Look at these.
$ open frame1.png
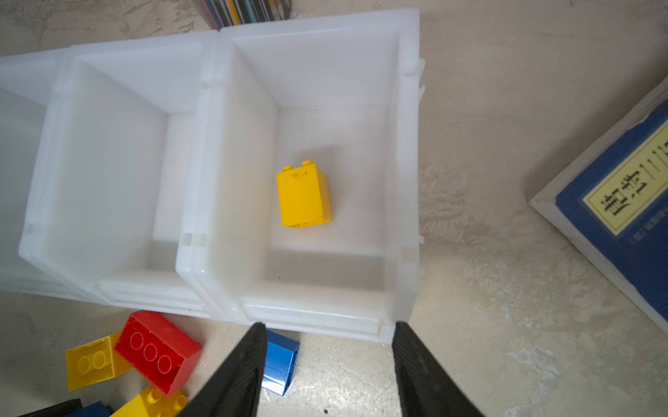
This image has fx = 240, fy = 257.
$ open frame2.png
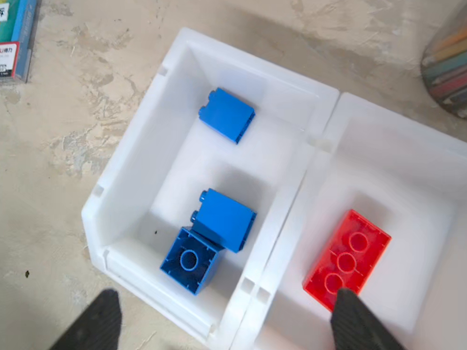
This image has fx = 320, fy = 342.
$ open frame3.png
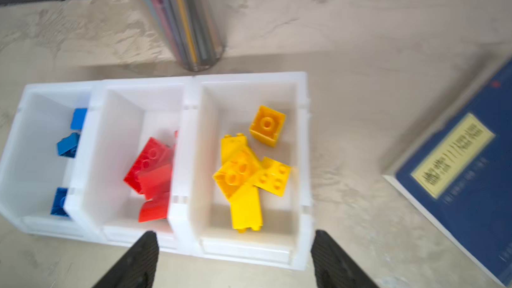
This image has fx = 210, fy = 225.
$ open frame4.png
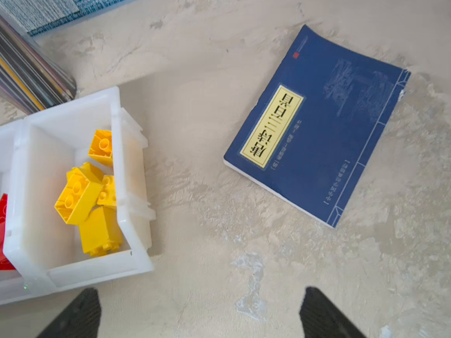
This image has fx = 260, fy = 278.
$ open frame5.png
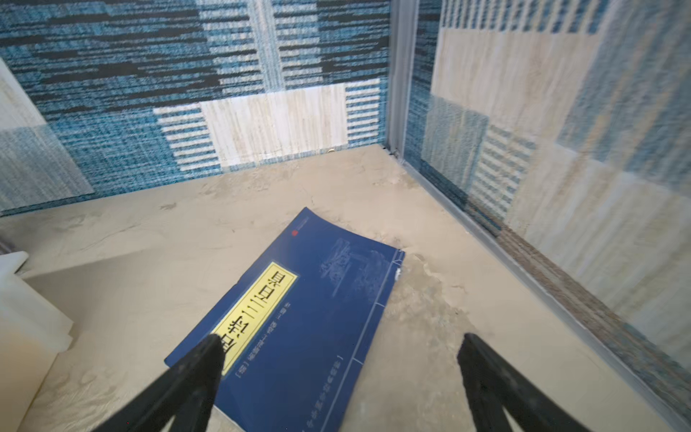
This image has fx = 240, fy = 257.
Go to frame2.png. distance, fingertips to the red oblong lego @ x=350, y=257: 164 millimeters
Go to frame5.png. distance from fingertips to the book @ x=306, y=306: 127 millimeters
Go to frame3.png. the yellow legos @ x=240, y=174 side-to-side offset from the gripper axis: 8 millimeters to the right
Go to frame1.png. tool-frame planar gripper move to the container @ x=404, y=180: 39 millimeters to the right; 45 millimeters up
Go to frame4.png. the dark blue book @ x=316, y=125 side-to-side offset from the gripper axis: 130 millimeters to the right
